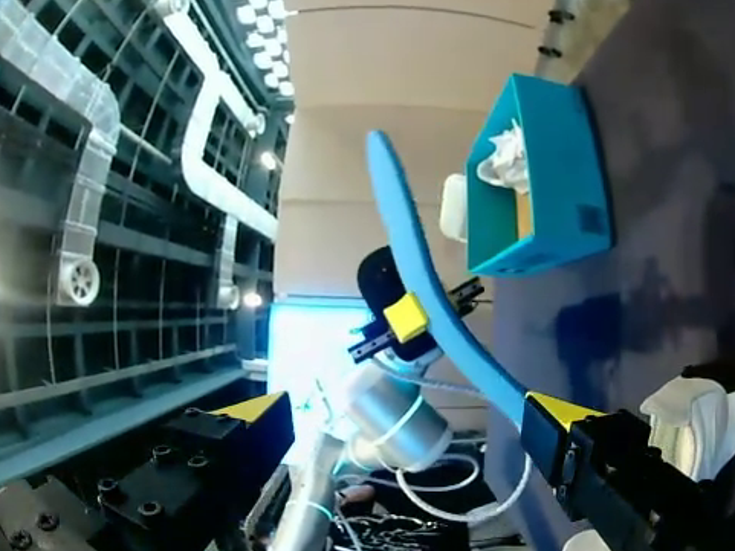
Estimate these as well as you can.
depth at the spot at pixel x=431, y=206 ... 2.1m
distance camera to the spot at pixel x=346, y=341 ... 1.9m
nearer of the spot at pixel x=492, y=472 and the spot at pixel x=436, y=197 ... the spot at pixel x=492, y=472
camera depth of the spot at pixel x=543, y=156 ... 0.4m
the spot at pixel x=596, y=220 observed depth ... 0.4m
